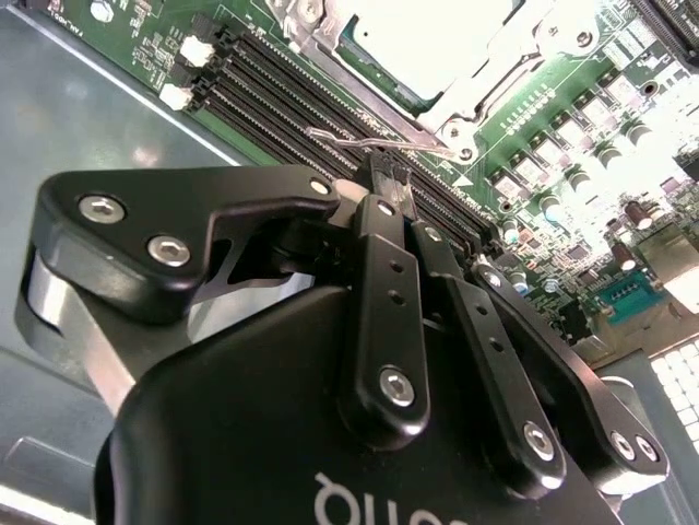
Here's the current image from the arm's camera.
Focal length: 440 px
camera-to-point (354, 246) distance ... 10.9 centimetres
point (664, 317) observed depth ... 19.6 centimetres
point (230, 271) observed depth ... 10.3 centimetres
measured depth of point (437, 441) ... 7.3 centimetres
point (477, 114) observed depth ... 16.9 centimetres
point (166, 70) depth (from camera) ... 17.9 centimetres
